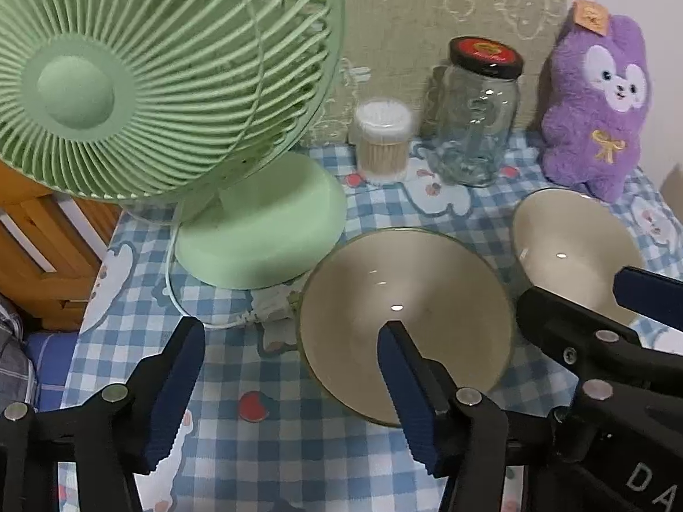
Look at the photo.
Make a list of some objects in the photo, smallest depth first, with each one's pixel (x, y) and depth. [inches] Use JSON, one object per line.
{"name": "beige bowl", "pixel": [455, 309], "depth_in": 8.2}
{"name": "beige bowl", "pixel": [568, 244], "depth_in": 9.0}
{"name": "glass jar", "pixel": [479, 99], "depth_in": 10.3}

